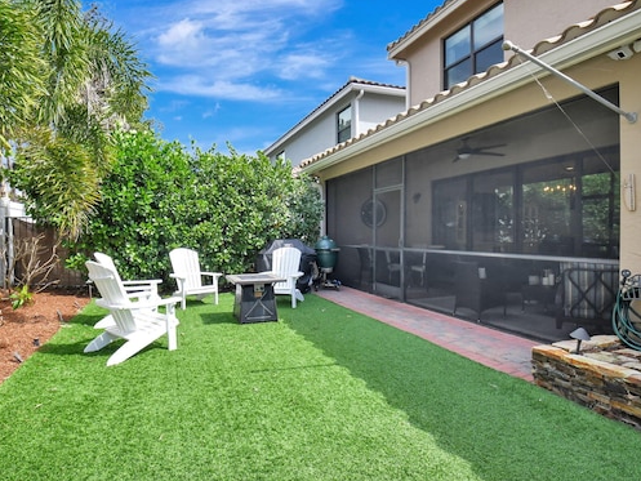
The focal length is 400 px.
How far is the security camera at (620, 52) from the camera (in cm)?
355.8
